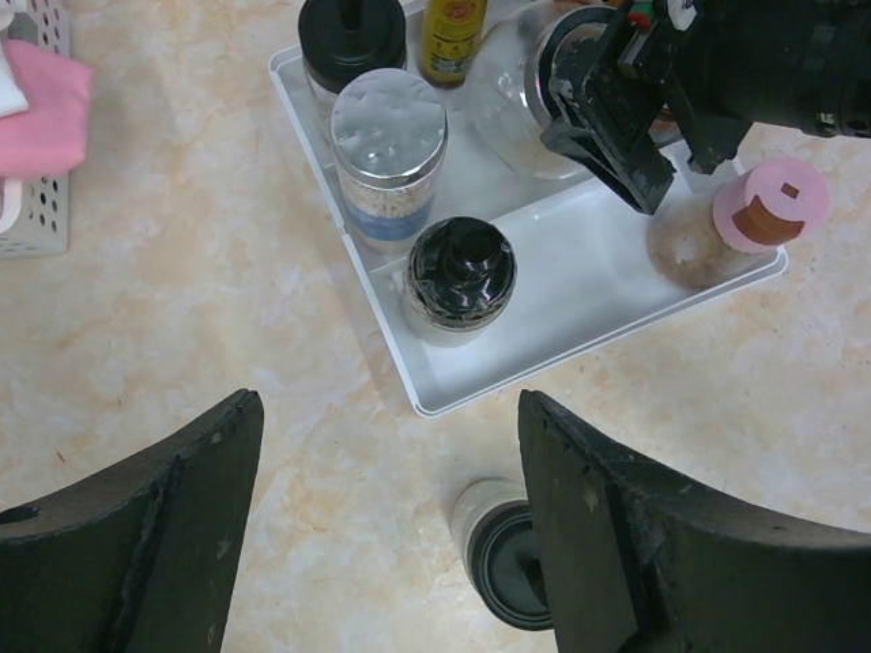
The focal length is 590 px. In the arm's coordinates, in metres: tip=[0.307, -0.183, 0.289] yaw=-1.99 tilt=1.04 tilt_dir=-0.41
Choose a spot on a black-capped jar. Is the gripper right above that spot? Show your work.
Black-capped jar: at (502, 544)
Where the gripper would land: (391, 419)
Offset right in the picture ≈ 0.058 m
Offset up in the picture ≈ -0.065 m
Picture right, in the arm's axes = (cos(yaw), sin(yaw)) = (cos(-1.99), sin(-1.99)) = (-0.407, -0.913)
Picture up, in the arm's axes = (-sin(yaw), cos(yaw)) = (0.913, -0.407)
Move = offset right * picture right + offset up * picture up = 0.058 * (-0.407, -0.913) + (-0.065) * (0.913, -0.407) = (-0.083, -0.026) m
New position = tip + move = (0.307, -0.183) + (-0.083, -0.026) = (0.224, -0.209) m
Length of the move = sqrt((-0.083)^2 + (-0.026)^2) = 0.087 m
Lined up (within 0.02 m)? 0.087 >= 0.02, so no
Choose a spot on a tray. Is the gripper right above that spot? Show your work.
Tray: at (564, 313)
Where the gripper would land: (391, 419)
Offset right in the picture ≈ 0.124 m
Offset up in the picture ≈ 0.076 m
Picture right, in the arm's axes = (cos(yaw), sin(yaw)) = (cos(-1.99), sin(-1.99)) = (-0.407, -0.913)
Picture up, in the arm's axes = (-sin(yaw), cos(yaw)) = (0.913, -0.407)
Move = offset right * picture right + offset up * picture up = 0.124 * (-0.407, -0.913) + 0.076 * (0.913, -0.407) = (0.019, -0.144) m
New position = tip + move = (0.307, -0.183) + (0.019, -0.144) = (0.326, -0.327) m
Length of the move = sqrt(0.019^2 + (-0.144)^2) = 0.145 m
Lined up (within 0.02 m)? 0.145 >= 0.02, so no
